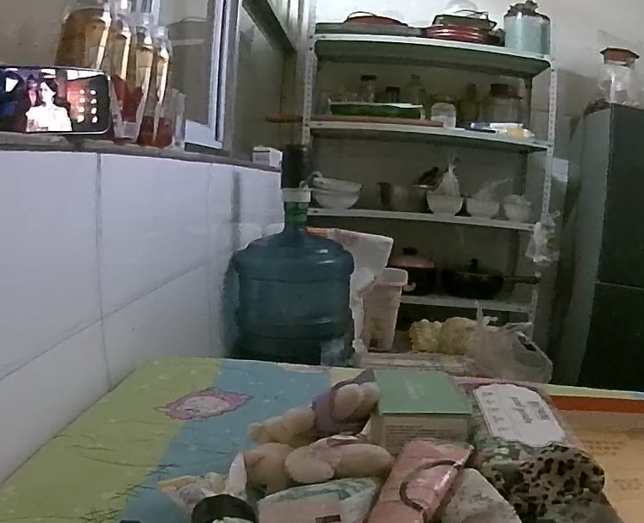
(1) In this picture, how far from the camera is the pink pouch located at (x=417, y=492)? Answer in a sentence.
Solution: From the viewpoint of this photo, the pink pouch located at (x=417, y=492) is 27.3 centimetres away.
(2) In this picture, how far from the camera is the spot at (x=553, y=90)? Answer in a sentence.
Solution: From the viewpoint of this photo, the spot at (x=553, y=90) is 196.8 centimetres away.
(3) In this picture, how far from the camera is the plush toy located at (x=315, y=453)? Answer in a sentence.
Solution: From the viewpoint of this photo, the plush toy located at (x=315, y=453) is 31.8 centimetres away.
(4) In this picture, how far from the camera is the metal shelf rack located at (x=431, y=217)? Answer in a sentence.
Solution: From the viewpoint of this photo, the metal shelf rack located at (x=431, y=217) is 210.8 centimetres away.
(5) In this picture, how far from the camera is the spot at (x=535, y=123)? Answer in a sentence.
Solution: From the viewpoint of this photo, the spot at (x=535, y=123) is 220.2 centimetres away.
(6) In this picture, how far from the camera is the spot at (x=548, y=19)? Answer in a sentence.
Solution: From the viewpoint of this photo, the spot at (x=548, y=19) is 195.0 centimetres away.
